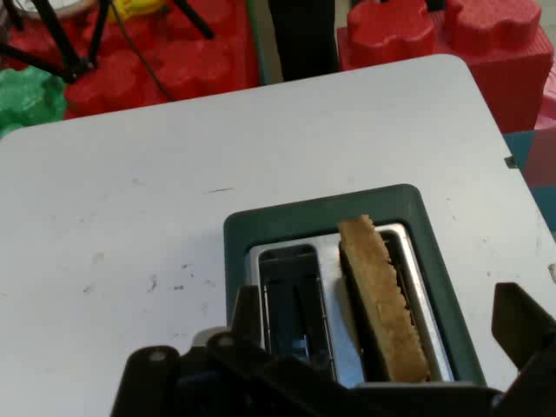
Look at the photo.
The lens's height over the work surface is 0.416 m.
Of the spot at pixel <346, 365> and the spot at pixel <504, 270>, the spot at pixel <504, 270> is lower.
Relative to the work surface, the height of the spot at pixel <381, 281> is 0.212 m.
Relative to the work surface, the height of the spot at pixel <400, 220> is 0.161 m.
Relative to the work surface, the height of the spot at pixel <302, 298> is 0.108 m.
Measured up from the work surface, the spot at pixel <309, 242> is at 0.161 m.
